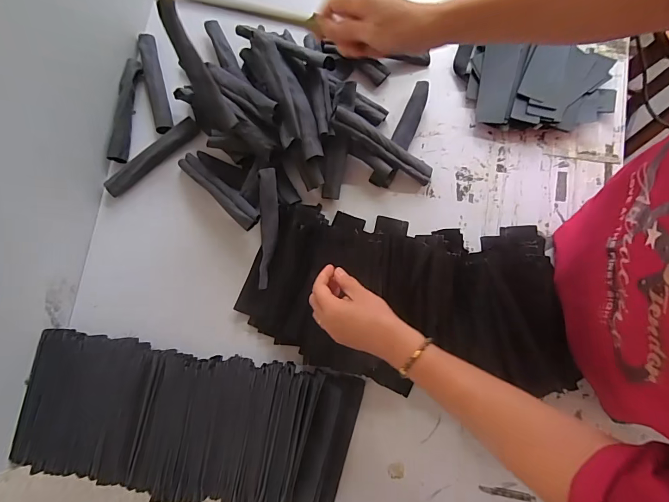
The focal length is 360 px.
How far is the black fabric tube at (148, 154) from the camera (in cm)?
63.5
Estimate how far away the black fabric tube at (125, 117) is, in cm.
63.7
